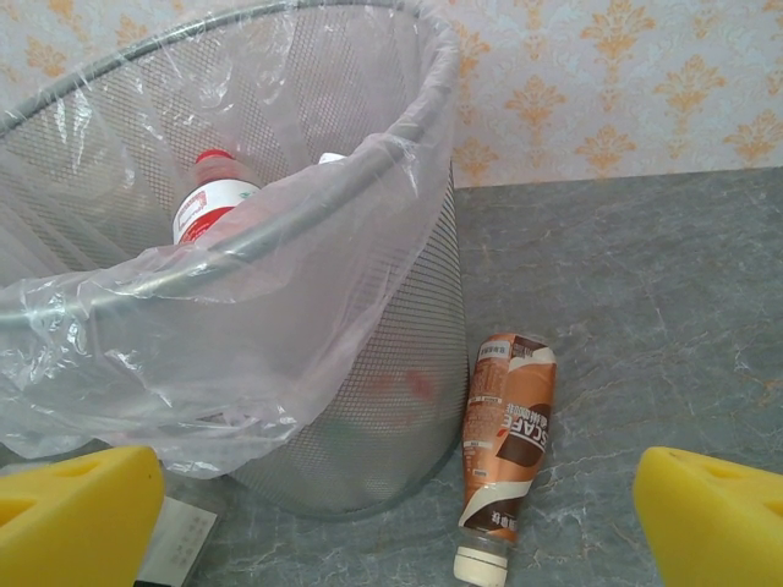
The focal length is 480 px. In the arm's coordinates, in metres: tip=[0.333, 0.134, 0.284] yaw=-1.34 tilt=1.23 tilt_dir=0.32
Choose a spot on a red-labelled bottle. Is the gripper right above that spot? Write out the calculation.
Red-labelled bottle: at (224, 182)
Spot straight below the gripper: below the picture
Gap right in the picture ≈ -0.110 m
Gap up in the picture ≈ 0.193 m
Picture right, in the arm's axes = (cos(yaw), sin(yaw)) = (cos(-1.34), sin(-1.34)) = (0.229, -0.973)
Picture up, in the arm's axes = (-sin(yaw), cos(yaw)) = (0.973, 0.229)
Move = gap right × picture right + gap up × picture up = -0.110 × (0.229, -0.973) + 0.193 × (0.973, 0.229) = (0.163, 0.151) m
Target = tip + move = (0.333, 0.134) + (0.163, 0.151) = (0.496, 0.285) m
Distance to move = √(0.163² + 0.151²) = 0.222 m
Lined up (within 0.02 m)? 0.222 ≥ 0.02, so no
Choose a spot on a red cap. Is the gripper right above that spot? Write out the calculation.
Red cap: at (213, 152)
Spot straight below the gripper: below the picture
Gap right in the picture ≈ -0.152 m
Gap up in the picture ≈ 0.276 m
Picture right, in the arm's axes = (cos(yaw), sin(yaw)) = (cos(-1.34), sin(-1.34)) = (0.229, -0.973)
Picture up, in the arm's axes = (-sin(yaw), cos(yaw)) = (0.973, 0.229)
Move = gap right × picture right + gap up × picture up = -0.152 × (0.229, -0.973) + 0.276 × (0.973, 0.229) = (0.234, 0.211) m
Target = tip + move = (0.333, 0.134) + (0.234, 0.211) = (0.567, 0.345) m
Distance to move = √(0.234² + 0.211²) = 0.315 m
Lined up (within 0.02 m)? 0.315 ≥ 0.02, so no
